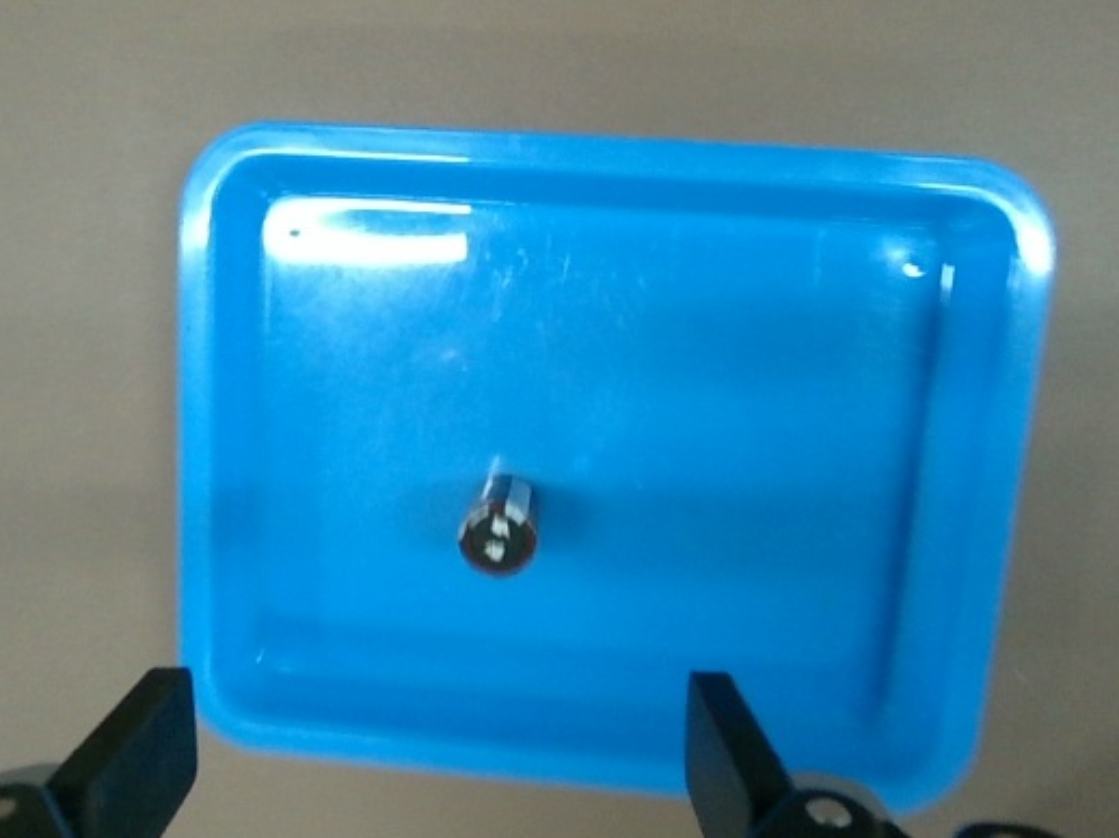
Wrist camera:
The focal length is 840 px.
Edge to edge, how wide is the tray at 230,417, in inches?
Looks like 13.2 in.
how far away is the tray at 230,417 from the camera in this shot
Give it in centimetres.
About 35.5 cm.
